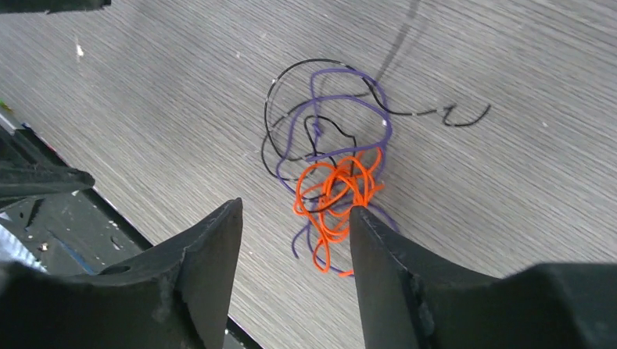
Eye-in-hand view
[INFO] depth to the surface at column 382, row 259: 3.6 inches
[INFO] closest to lens, the surface at column 359, row 271 or the surface at column 488, row 30: The surface at column 359, row 271
[INFO] closest to lens, the surface at column 22, row 211 or the surface at column 115, row 3: The surface at column 115, row 3
